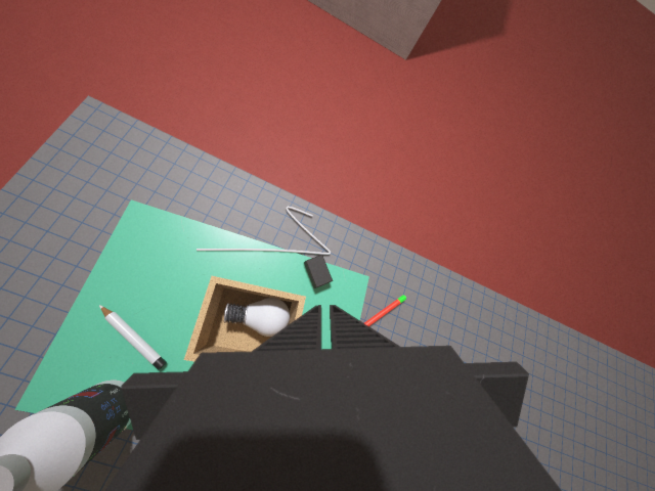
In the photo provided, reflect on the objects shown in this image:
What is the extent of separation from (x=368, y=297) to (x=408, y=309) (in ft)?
0.241

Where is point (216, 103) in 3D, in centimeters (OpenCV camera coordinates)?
(-53.9, -68.8, 123.0)

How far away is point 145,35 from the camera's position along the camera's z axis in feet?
3.993

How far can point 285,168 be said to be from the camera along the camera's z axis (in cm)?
124.5

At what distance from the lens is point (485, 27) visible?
195.1cm

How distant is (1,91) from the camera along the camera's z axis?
1005 millimetres

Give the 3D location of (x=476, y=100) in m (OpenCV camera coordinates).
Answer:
(1.015, -0.987, 1.727)

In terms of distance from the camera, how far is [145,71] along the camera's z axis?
1.177 m

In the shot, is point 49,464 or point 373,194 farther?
point 373,194

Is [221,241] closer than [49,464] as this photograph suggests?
No

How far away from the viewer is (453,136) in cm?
159.4

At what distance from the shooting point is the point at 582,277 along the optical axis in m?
1.602

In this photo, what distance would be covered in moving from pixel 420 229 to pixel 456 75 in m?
1.207

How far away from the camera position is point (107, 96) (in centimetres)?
110.6

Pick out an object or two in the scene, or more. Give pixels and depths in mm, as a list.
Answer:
- bottle [61,439]: 199 mm
- block [317,271]: 374 mm
- bin [230,332]: 340 mm
- bulb [260,315]: 313 mm
- marker [133,338]: 305 mm
- pen [385,310]: 399 mm

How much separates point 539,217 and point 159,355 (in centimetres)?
207.3

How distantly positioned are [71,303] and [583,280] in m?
2.325

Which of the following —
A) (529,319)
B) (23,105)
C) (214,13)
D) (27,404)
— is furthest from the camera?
(214,13)
